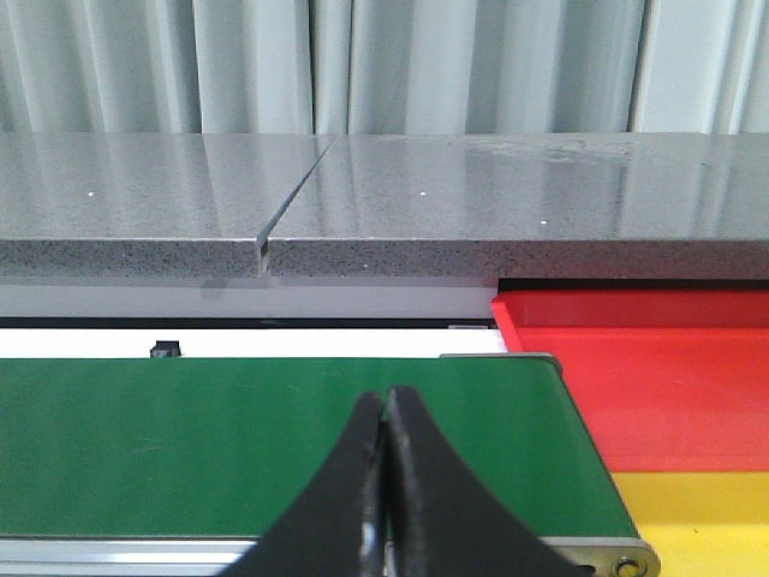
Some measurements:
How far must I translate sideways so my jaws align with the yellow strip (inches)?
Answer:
right by 7.1
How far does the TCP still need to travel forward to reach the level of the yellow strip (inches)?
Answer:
6.9
